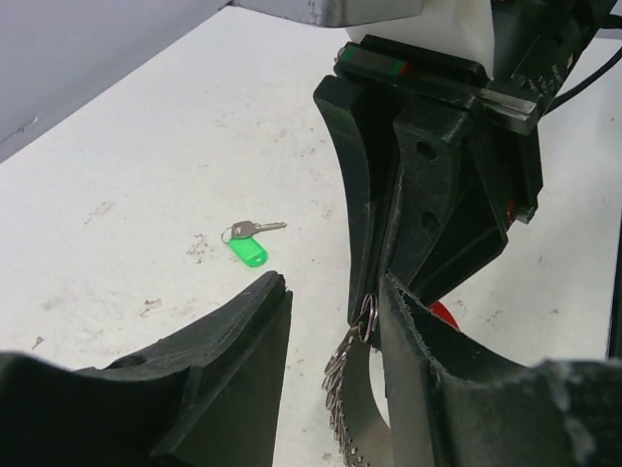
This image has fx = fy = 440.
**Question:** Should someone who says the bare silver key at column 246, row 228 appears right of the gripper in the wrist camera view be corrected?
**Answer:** Yes.

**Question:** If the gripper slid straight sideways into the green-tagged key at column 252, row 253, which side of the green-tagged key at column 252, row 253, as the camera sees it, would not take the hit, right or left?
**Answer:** Left.

